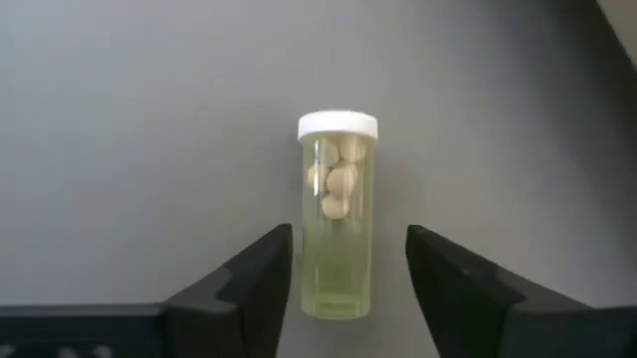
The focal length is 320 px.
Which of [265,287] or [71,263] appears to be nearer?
[265,287]

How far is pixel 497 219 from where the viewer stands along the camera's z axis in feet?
0.387

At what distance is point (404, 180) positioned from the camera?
11.7 centimetres

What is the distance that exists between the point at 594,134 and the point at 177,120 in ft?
0.505

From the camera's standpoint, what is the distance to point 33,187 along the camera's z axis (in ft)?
0.337

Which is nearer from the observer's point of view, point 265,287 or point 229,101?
point 265,287

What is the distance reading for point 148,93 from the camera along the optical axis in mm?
107

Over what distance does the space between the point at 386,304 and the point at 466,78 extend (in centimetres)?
8.8

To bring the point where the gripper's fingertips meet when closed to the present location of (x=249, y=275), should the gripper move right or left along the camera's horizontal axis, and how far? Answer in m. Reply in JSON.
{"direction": "left", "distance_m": 0.026}

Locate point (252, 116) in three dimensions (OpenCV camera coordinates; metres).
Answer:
(-0.024, -0.022, 0.111)

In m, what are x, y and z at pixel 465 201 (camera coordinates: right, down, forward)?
(0.053, 0.007, 0.118)

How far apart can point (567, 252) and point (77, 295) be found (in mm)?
171

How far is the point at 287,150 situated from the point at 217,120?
0.084ft

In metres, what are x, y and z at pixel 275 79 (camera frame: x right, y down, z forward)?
(-0.016, -0.036, 0.113)

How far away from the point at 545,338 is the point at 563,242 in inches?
3.52

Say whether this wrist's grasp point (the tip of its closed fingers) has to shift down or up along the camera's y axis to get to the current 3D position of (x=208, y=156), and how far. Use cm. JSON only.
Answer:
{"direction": "up", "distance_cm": 2.8}

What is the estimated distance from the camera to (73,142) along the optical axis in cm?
10.4

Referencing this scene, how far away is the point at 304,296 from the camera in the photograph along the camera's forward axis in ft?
0.337

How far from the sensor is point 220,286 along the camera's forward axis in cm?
6.5

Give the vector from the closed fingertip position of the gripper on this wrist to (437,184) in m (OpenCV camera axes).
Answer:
(0.032, -0.018, 0.008)

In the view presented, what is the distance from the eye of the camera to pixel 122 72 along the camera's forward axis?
10.7 cm

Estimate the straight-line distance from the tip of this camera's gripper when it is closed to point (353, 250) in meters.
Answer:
0.010

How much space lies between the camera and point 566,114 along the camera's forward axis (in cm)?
12.2

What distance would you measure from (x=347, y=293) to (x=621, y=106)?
0.421 ft
